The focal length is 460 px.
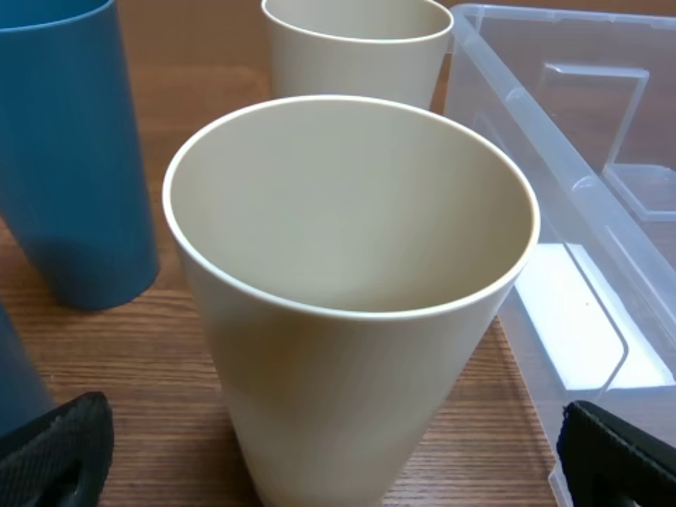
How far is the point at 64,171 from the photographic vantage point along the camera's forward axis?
21.1 cm

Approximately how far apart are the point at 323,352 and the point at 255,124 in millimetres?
75

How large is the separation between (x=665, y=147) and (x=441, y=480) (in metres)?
0.394

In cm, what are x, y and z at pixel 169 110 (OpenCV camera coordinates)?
(-17.3, -14.7, 47.1)

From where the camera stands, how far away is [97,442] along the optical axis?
3.54 inches

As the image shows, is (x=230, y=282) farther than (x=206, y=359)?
No

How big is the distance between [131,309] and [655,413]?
0.882 feet

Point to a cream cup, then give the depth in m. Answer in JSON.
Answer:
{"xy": [338, 282], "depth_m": 0.183}

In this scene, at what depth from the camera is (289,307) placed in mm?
82

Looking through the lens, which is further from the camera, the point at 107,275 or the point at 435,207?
the point at 107,275

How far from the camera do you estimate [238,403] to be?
5.04 inches

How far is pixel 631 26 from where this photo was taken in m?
0.357

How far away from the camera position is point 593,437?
0.272 ft

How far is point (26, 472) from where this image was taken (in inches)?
2.74

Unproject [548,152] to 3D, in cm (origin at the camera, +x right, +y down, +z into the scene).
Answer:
(9.2, -4.4, 19.8)

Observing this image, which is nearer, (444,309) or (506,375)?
(444,309)

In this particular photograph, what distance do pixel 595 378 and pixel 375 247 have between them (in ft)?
0.378

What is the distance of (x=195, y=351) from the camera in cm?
26.2
